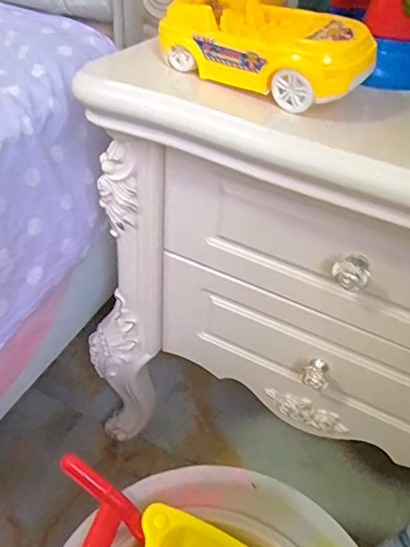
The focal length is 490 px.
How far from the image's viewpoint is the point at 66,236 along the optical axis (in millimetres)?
621

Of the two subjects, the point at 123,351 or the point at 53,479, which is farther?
the point at 53,479

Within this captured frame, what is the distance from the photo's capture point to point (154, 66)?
465 mm

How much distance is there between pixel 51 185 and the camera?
59.0cm

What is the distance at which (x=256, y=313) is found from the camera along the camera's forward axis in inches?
22.86

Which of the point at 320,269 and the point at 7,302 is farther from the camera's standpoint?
the point at 7,302

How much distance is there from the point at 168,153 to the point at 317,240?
16.8 cm

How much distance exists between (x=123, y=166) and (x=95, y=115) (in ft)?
0.21

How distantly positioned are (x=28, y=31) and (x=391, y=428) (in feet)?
2.32

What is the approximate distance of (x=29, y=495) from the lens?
2.622 feet

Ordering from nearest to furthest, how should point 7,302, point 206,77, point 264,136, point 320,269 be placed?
point 264,136 < point 206,77 < point 320,269 < point 7,302

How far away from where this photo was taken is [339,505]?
84.4 cm

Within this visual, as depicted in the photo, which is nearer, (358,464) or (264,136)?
(264,136)

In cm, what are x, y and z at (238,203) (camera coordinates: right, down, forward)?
(3.3, -7.1, 48.8)

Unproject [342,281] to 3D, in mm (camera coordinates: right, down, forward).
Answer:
(124, 7, 437)

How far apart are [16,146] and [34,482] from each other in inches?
22.29

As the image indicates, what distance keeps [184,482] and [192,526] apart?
44 millimetres

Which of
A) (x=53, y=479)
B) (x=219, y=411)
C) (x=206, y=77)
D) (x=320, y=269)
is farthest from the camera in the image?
(x=219, y=411)

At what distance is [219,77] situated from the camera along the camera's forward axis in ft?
1.37

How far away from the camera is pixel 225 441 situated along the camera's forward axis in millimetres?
902

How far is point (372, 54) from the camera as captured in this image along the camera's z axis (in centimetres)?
36.8

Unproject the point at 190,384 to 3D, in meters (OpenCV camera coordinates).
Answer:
(-0.028, 0.213, 0.933)

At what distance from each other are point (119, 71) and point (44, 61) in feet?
0.67
